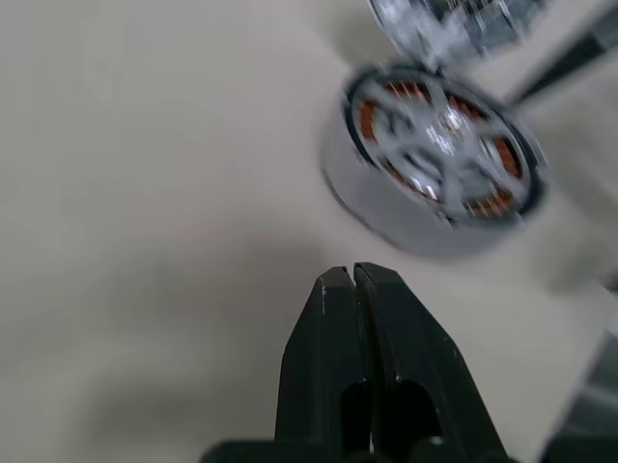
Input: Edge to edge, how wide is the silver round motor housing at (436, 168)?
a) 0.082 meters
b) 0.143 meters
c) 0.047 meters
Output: a
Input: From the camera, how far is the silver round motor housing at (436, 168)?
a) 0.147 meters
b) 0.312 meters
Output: a
